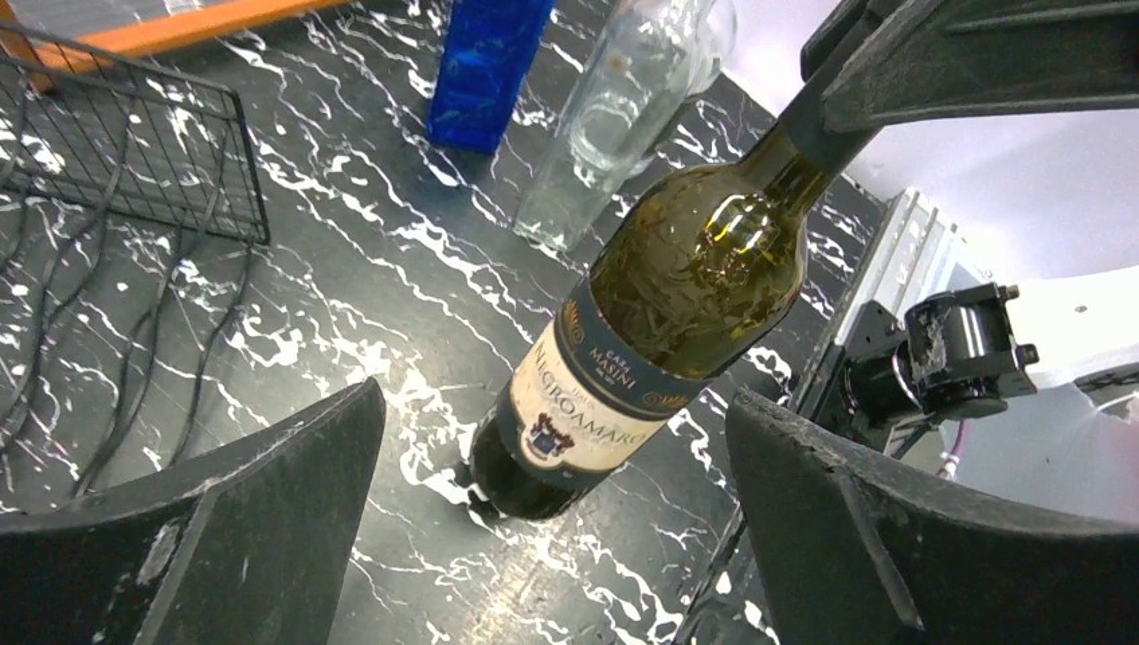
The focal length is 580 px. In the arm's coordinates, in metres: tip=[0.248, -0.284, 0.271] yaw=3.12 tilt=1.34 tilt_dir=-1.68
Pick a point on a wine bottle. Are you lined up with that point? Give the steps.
Wine bottle: at (685, 292)
Going straight down, the gripper lands at: (415, 520)
Gap right in the picture ≈ 0.058 m
Gap up in the picture ≈ 0.052 m
Picture right, in the arm's axes = (cos(yaw), sin(yaw)) = (cos(3.12), sin(3.12)) = (-1.000, 0.022)
Picture up, in the arm's axes = (-sin(yaw), cos(yaw)) = (-0.022, -1.000)
Move = gap right · picture right + gap up · picture up = 0.058 · (-1.000, 0.022) + 0.052 · (-0.022, -1.000) = (-0.059, -0.051) m
New position = tip + move = (0.248, -0.284) + (-0.059, -0.051) = (0.189, -0.335) m
Length of the move = √((-0.059)² + (-0.051)²) = 0.078 m
Lined up (within 0.02 m)? 0.078 ≥ 0.02, so no
